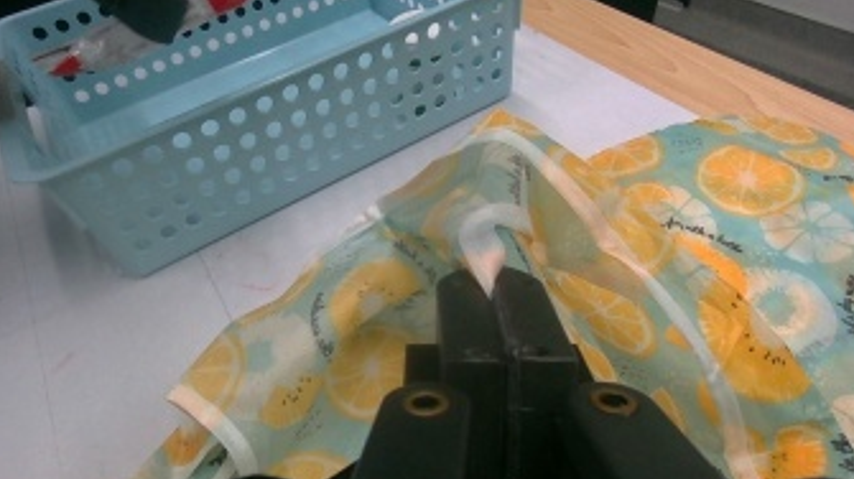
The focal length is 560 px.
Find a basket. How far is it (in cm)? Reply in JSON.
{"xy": [174, 143], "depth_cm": 26.8}
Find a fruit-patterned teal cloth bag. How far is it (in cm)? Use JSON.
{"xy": [753, 271], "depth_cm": 26.1}
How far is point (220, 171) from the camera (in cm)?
29.3
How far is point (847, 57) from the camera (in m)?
1.39
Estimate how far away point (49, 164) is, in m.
0.28
